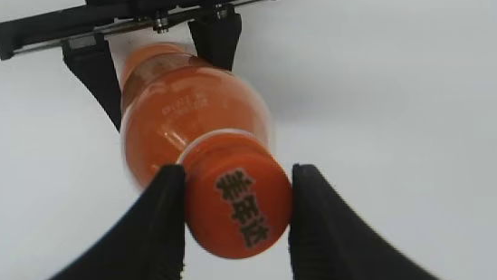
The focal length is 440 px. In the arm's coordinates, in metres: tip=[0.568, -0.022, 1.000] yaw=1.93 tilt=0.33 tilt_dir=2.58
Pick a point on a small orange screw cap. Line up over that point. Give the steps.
Small orange screw cap: at (240, 208)
Going straight down, the gripper lands at: (239, 200)
Offset right in the image ~ -0.005 m
Offset up in the image ~ 0.005 m
Image right, in the arm's axes = (cos(yaw), sin(yaw)) = (cos(1.93), sin(1.93)) = (-0.352, 0.936)
Image up, in the arm's axes = (-sin(yaw), cos(yaw)) = (-0.936, -0.352)
Move = offset right * image right + offset up * image up = -0.005 * (-0.352, 0.936) + 0.005 * (-0.936, -0.352) = (-0.003, -0.006) m
Goal = tip + move = (0.568, -0.022) + (-0.003, -0.006) = (0.565, -0.028) m
Distance to move = sqrt((-0.003)**2 + (-0.006)**2) = 0.007 m
Lined up before the move (within 0.02 m)? 0.007 < 0.02, so yes
